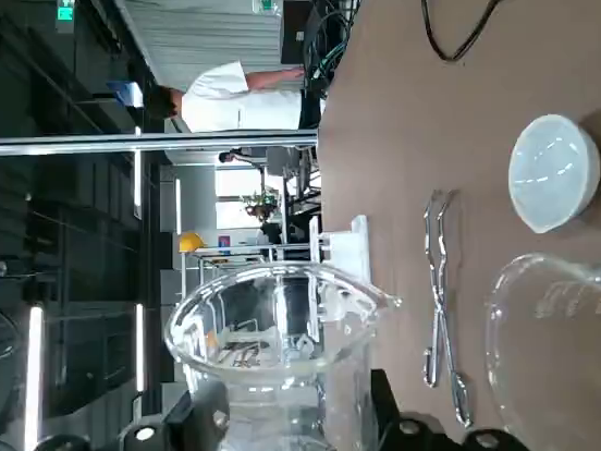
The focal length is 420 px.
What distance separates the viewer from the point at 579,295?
0.750 feet

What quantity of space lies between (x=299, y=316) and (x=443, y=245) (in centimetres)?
32.3

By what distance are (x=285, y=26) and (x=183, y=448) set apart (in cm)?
118.9

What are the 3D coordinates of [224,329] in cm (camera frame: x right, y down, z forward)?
(-2.6, 3.5, 14.4)

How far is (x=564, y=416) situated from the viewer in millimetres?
264

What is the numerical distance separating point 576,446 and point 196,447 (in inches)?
10.18

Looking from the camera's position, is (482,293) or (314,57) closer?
(482,293)

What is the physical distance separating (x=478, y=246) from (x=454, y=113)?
0.134 m

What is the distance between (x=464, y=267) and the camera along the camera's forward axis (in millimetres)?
393

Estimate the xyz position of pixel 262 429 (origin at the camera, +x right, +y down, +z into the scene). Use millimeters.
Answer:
(-10, 54, 111)

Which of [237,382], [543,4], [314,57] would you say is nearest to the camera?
[237,382]

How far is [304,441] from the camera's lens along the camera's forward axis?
0.113 meters

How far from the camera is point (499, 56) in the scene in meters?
0.327

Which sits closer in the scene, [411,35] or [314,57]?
[411,35]

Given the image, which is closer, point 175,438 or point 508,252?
point 175,438

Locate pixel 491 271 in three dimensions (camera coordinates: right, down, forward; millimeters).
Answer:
(160, 39, 345)

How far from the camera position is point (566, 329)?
0.251m

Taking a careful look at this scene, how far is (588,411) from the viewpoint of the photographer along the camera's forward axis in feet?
0.801

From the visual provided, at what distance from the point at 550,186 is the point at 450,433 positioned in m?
0.312

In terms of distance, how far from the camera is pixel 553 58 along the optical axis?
266mm

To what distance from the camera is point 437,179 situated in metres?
0.451

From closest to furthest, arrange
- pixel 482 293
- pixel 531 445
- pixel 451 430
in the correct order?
pixel 531 445
pixel 482 293
pixel 451 430
